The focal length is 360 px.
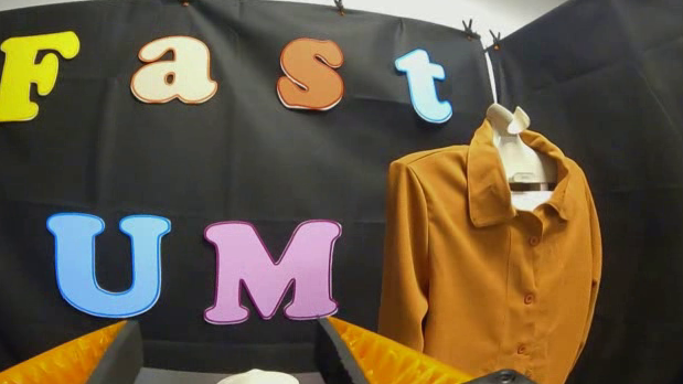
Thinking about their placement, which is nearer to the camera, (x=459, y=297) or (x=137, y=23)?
(x=459, y=297)

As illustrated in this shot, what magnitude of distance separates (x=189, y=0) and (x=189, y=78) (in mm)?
342

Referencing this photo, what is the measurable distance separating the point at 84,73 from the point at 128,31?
20.6 centimetres

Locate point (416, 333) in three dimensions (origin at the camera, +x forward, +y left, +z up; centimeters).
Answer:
(41.2, -10.4, -19.7)

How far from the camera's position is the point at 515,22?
1.505m

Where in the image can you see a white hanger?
(515, 151)

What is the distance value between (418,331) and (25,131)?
1064mm

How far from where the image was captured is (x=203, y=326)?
0.830 m

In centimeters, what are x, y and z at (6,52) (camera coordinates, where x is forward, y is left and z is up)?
(66.9, 99.4, 50.5)

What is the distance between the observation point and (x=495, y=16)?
1.455m

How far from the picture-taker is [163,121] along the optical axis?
2.813 ft

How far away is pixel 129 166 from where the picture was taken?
32.00 inches

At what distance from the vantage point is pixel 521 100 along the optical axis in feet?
4.095

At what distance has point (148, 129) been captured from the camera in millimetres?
840

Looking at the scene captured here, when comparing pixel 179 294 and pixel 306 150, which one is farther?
pixel 306 150

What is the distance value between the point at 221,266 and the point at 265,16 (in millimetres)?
877

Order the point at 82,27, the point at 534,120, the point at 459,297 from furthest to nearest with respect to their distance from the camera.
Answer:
1. the point at 534,120
2. the point at 82,27
3. the point at 459,297

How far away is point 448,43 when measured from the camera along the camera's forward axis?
1.253 m
